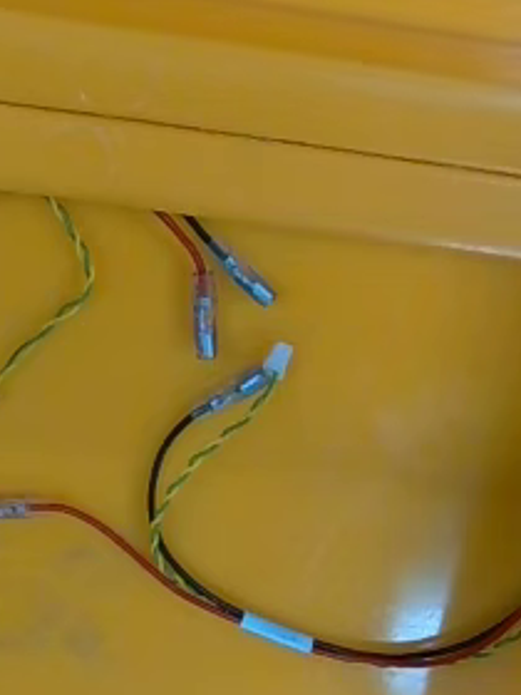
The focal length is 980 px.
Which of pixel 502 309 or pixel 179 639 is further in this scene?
pixel 179 639

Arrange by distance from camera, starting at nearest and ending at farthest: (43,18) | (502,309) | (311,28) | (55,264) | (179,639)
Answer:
1. (43,18)
2. (311,28)
3. (55,264)
4. (502,309)
5. (179,639)

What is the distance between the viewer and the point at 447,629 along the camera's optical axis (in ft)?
0.969

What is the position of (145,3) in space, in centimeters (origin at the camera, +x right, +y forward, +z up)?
(-2.5, 21.2, 7.6)

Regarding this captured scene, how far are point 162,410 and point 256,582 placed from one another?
0.060 meters

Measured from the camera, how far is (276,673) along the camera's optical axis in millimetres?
293

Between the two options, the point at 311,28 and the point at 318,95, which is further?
the point at 311,28

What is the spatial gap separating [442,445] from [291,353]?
5.0cm

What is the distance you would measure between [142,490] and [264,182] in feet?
0.386

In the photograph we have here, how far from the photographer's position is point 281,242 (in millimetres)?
243

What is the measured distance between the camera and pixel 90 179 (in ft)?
0.550

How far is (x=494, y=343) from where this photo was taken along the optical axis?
0.263 metres

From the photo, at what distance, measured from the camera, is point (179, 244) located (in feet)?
0.784

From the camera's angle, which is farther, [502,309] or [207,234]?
[502,309]

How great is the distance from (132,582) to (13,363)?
73 mm

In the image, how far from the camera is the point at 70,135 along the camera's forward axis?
0.164m

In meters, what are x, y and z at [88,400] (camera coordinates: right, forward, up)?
(-0.045, 0.252, -0.014)

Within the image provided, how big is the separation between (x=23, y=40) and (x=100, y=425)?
121 millimetres

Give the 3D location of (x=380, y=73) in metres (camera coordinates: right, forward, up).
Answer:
(0.020, 0.169, 0.047)

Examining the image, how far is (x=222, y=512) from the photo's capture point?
0.270m

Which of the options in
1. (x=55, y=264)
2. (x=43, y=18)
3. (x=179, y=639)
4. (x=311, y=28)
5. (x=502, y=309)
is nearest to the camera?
(x=43, y=18)

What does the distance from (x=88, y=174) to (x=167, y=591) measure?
0.148m

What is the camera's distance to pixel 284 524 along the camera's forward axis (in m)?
0.274
